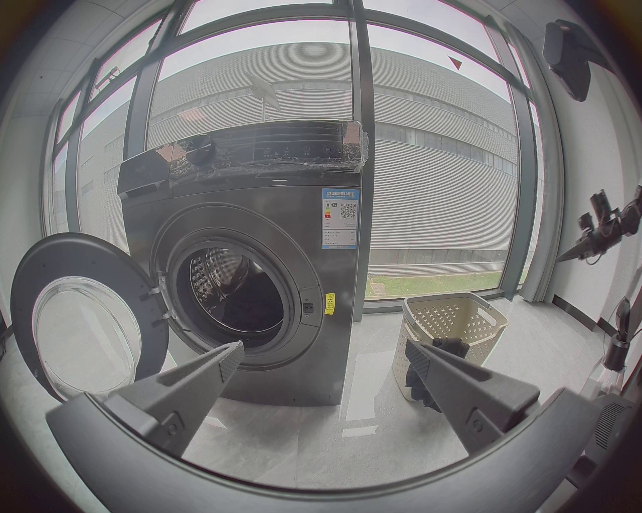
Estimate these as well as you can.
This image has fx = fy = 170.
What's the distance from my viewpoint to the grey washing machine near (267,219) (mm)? About 307 mm.
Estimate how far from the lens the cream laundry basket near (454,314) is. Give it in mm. About 639 mm.
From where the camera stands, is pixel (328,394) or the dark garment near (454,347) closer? The dark garment near (454,347).
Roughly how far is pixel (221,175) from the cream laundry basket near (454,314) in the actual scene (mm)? About 956 mm.
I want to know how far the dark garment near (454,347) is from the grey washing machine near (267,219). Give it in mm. About 561 mm.
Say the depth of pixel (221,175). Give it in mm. About 270 mm.
